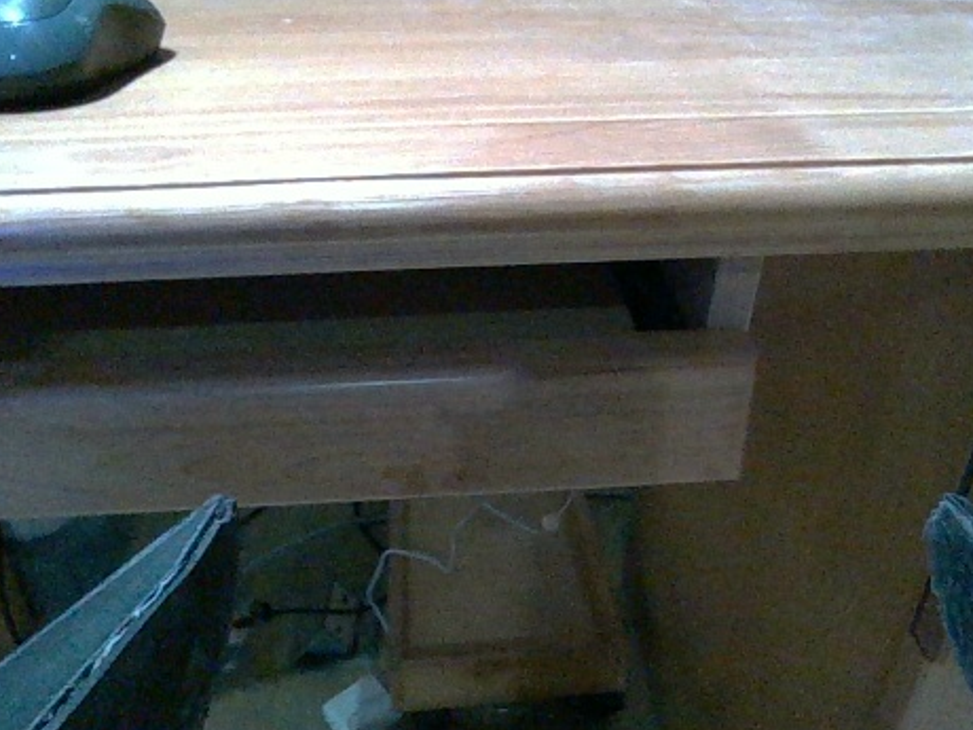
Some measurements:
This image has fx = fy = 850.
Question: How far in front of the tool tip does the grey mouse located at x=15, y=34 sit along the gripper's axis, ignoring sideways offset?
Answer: Looks like 20.1 cm.

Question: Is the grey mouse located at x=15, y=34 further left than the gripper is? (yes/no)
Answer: Yes.

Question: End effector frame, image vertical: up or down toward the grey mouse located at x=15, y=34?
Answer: Nudge it up.

